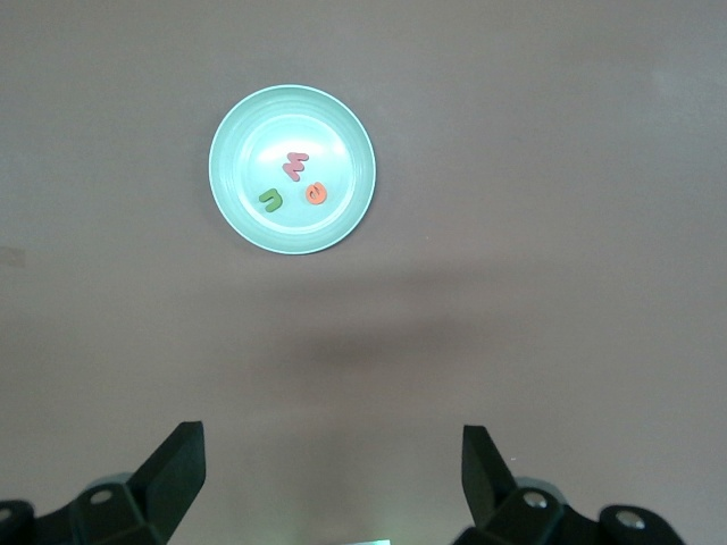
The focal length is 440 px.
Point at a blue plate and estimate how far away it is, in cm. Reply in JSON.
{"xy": [291, 153], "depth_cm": 54.2}
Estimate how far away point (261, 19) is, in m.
0.517
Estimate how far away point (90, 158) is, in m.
0.535
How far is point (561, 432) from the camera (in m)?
0.631
